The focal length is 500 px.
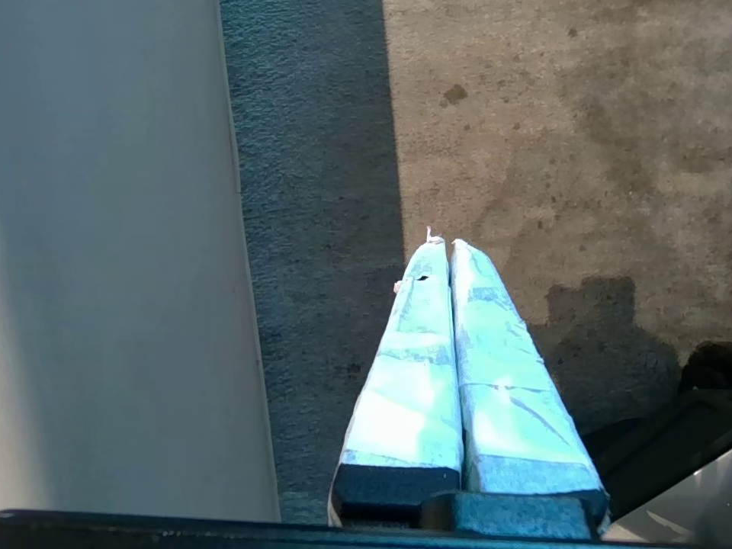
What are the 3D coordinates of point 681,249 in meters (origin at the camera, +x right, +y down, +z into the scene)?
(0.360, -0.028, 0.541)

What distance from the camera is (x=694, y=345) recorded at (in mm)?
552

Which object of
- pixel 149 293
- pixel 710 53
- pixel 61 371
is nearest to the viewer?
pixel 61 371

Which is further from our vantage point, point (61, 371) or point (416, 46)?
point (416, 46)

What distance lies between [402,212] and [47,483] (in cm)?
44.4

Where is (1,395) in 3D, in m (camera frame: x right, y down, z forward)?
(-0.116, 0.039, 0.165)

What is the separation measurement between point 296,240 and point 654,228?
16.17 inches

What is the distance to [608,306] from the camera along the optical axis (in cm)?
55.7

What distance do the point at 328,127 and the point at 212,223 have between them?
255 mm

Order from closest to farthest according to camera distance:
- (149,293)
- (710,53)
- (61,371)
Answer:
(61,371) → (149,293) → (710,53)

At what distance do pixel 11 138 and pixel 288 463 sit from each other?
521 mm

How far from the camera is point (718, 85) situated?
20.32 inches

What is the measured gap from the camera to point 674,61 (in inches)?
20.40

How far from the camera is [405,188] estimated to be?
1.855 feet

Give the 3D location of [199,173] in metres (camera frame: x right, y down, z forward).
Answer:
(-0.112, -0.068, 0.344)

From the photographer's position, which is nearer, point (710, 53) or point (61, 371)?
point (61, 371)

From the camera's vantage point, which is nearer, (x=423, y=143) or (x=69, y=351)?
(x=69, y=351)

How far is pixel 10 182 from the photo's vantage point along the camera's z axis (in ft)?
0.557

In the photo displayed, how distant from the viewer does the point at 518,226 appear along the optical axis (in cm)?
55.8

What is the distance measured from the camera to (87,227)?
213mm

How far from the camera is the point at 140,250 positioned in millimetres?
257

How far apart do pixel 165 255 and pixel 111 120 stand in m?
0.076

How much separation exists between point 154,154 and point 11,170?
4.61 inches
